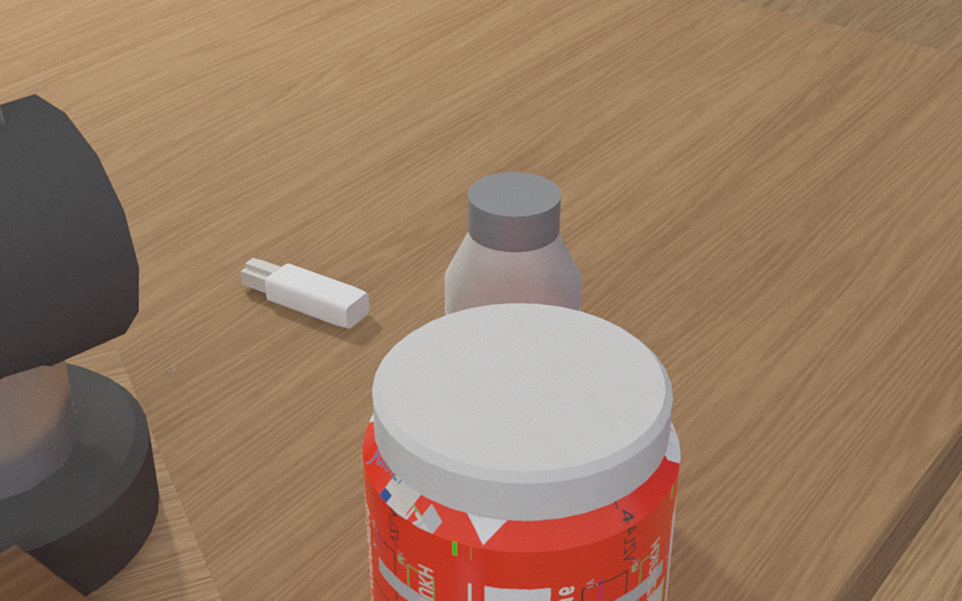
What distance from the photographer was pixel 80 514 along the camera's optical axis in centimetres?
43.3

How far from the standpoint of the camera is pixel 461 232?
0.645 metres

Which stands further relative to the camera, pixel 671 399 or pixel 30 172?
pixel 30 172

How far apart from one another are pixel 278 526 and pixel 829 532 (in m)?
0.184

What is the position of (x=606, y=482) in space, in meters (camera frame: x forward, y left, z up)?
(0.331, -0.029, -0.042)

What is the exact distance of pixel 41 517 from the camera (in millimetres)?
429

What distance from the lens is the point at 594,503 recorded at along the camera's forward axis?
33.3cm

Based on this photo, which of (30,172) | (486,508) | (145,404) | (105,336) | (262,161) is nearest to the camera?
(486,508)

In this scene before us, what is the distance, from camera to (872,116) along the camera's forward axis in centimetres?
74.8

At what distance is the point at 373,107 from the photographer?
2.483ft

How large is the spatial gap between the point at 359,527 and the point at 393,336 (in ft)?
0.376

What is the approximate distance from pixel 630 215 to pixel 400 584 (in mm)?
334

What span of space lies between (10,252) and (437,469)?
0.147 m

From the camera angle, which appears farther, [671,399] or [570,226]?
[570,226]

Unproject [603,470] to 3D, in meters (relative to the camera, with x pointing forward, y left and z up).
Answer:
(0.328, -0.028, -0.039)

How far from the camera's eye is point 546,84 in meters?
0.782

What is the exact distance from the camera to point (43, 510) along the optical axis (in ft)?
1.417

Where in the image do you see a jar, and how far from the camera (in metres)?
(520, 461), 0.328 metres
